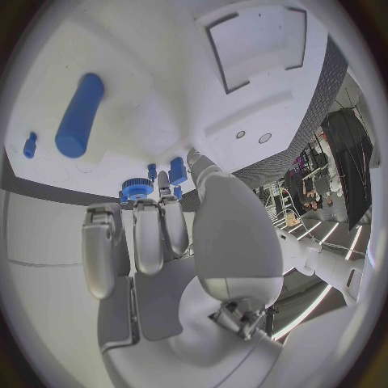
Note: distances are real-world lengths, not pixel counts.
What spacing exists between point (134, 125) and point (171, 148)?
0.055 metres

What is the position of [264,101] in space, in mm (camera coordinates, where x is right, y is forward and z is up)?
(82, 87, 82)

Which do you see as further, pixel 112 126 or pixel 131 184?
pixel 131 184

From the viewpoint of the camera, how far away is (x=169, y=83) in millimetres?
68

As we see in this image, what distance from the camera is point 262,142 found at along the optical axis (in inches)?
5.83

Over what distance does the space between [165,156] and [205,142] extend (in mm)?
56

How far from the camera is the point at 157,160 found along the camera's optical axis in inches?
5.94

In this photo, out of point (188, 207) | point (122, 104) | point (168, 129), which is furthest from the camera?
point (188, 207)

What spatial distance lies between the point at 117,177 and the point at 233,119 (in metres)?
0.184

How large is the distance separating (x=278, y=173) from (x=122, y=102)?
53.6 centimetres

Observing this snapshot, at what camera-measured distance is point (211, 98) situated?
0.281ft

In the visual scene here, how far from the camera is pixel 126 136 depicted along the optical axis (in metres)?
0.099

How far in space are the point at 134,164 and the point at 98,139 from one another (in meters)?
0.065

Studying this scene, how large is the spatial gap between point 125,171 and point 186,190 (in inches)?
6.71

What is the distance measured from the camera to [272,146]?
0.538 ft

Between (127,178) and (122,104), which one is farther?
(127,178)

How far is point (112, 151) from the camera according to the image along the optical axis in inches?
4.27

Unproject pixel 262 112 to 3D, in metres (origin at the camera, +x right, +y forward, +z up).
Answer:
(0.083, 0.096, 0.076)

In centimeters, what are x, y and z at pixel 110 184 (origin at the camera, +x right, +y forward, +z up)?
(-14.7, 16.9, 1.6)

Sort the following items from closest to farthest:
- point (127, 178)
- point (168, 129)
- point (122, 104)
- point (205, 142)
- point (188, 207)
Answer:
point (122, 104) → point (168, 129) → point (205, 142) → point (127, 178) → point (188, 207)

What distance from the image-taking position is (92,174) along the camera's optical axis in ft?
0.420

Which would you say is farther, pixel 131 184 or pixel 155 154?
pixel 131 184

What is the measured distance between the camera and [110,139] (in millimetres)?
89
